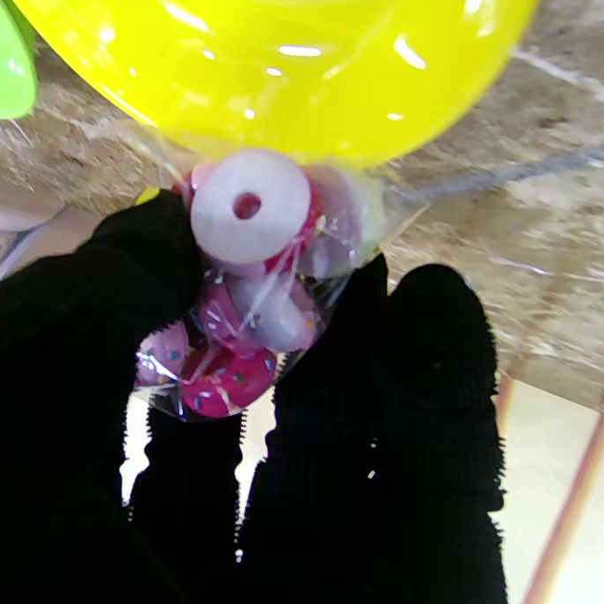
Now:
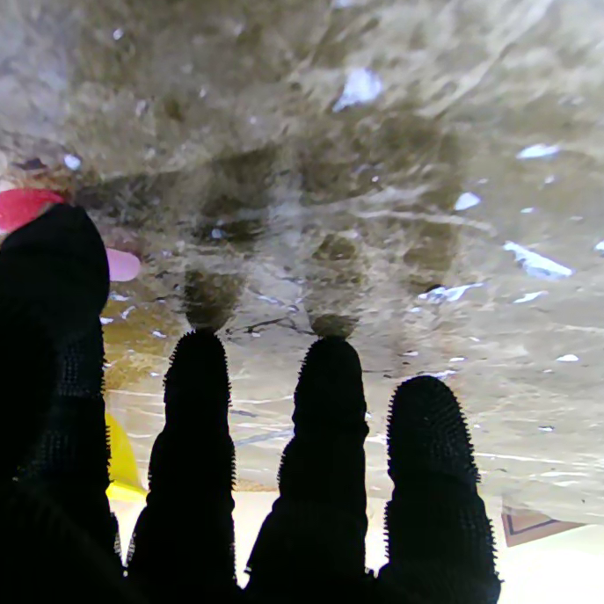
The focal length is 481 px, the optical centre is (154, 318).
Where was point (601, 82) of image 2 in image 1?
out of view
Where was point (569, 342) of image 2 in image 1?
out of view
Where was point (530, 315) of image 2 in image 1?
out of view
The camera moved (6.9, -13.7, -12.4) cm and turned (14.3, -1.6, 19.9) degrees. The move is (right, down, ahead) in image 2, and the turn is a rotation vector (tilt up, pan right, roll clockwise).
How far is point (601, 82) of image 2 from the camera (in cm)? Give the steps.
Same point in image 1: out of view, so can't triangulate
Depth ≈ 6.3 cm
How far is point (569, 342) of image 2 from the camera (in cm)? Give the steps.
Same point in image 1: out of view, so can't triangulate
Depth ≈ 12.7 cm
